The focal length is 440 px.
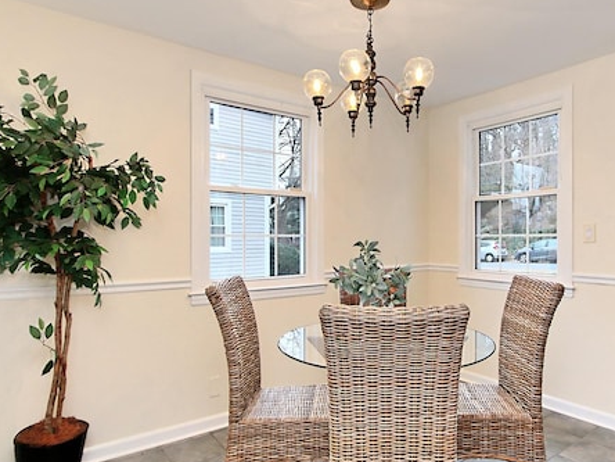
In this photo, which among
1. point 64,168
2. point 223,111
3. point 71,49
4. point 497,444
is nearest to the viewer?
point 497,444

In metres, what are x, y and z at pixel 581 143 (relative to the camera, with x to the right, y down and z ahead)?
(1.92, -0.62, 2.92)

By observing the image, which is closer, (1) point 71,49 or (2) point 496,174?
(1) point 71,49

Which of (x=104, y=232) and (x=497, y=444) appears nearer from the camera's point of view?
(x=497, y=444)

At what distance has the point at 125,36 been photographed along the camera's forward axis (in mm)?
2815

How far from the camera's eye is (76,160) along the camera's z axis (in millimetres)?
2332

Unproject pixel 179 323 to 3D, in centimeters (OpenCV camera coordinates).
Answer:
(-81, 60, 292)

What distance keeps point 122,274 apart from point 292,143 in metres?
1.53

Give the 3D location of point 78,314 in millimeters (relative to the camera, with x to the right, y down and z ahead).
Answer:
(-1268, 474, 2631)

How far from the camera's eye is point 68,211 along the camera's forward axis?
7.88 ft

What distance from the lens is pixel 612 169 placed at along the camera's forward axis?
273cm

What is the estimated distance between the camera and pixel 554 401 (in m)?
2.99

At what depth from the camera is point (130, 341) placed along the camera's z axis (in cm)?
277

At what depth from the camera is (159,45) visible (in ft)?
9.56

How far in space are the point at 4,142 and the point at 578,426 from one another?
361cm

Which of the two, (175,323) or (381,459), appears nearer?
(381,459)

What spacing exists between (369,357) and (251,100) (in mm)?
2353

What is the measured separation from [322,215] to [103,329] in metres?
1.64

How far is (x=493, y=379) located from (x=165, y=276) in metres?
2.74

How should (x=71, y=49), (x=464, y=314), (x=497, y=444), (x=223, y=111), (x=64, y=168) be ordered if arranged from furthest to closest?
(x=223, y=111), (x=71, y=49), (x=64, y=168), (x=497, y=444), (x=464, y=314)

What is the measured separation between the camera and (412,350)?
1.32 metres

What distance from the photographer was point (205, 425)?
117 inches

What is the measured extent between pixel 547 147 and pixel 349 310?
270 cm
